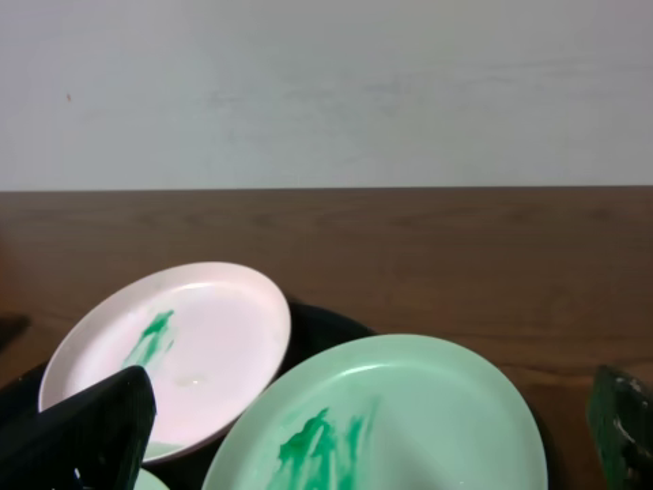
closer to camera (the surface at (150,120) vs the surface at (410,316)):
surface at (410,316)
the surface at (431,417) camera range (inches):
11
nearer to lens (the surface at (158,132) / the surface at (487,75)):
surface at (487,75)
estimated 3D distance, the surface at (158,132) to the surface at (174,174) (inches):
3
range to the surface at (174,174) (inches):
28
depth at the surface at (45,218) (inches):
29
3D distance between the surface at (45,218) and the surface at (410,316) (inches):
25
